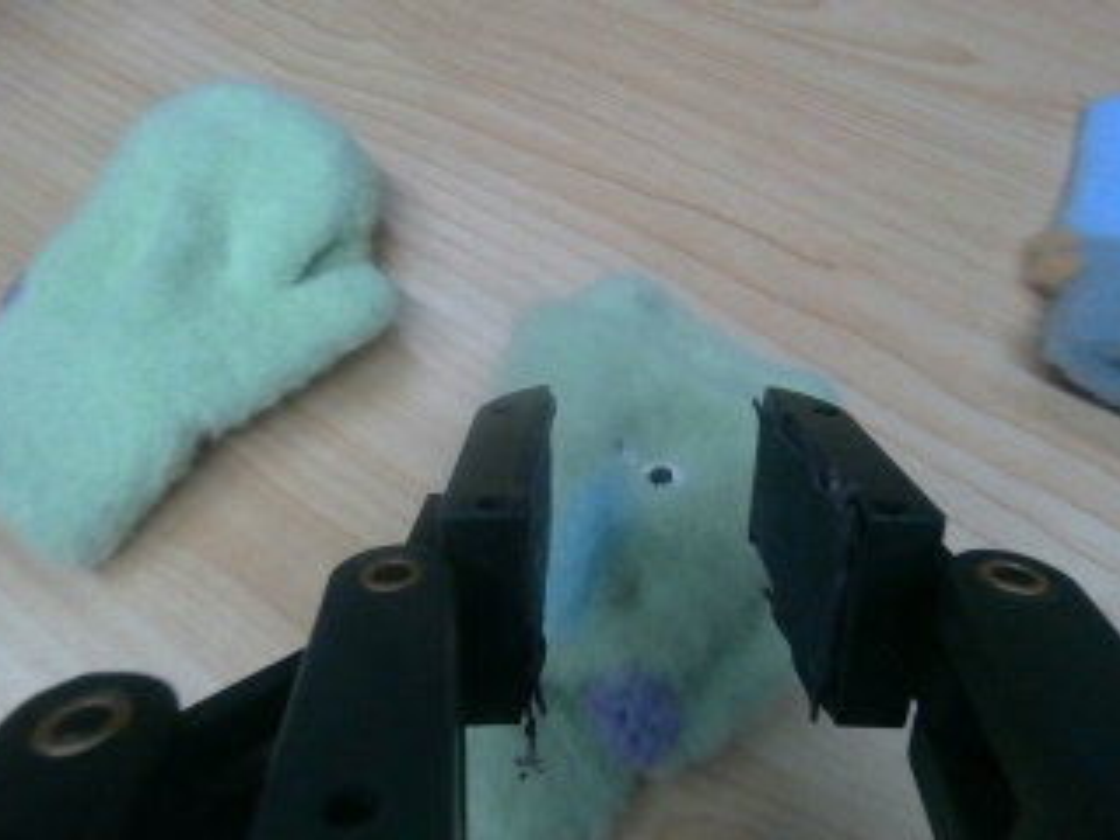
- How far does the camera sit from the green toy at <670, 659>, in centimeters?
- 13.5 cm
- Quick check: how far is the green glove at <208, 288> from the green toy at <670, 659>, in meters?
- 0.123 m
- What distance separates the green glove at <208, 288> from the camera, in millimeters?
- 163 mm
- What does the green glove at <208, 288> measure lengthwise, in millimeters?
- 107 mm
